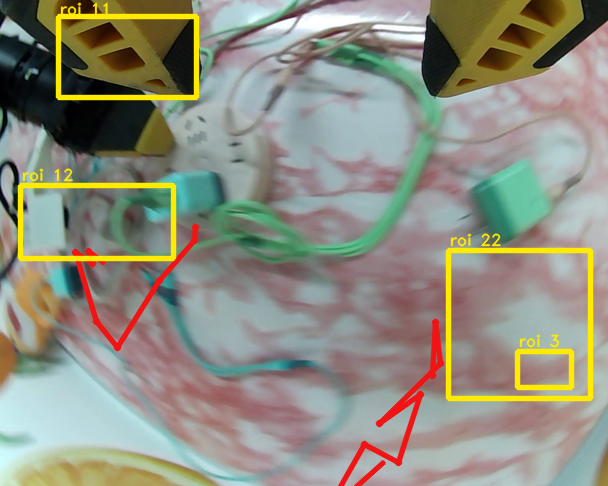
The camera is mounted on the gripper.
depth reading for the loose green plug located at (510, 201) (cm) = 16.9
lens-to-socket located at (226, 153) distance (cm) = 23.0
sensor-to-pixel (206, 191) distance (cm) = 21.3
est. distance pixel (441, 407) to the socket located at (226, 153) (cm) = 26.1
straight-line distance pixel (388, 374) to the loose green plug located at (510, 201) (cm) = 15.7
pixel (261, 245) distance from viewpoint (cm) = 23.6
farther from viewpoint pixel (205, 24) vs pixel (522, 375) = pixel (205, 24)
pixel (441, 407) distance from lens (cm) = 22.3
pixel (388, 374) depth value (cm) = 23.6
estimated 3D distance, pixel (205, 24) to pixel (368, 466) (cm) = 45.9
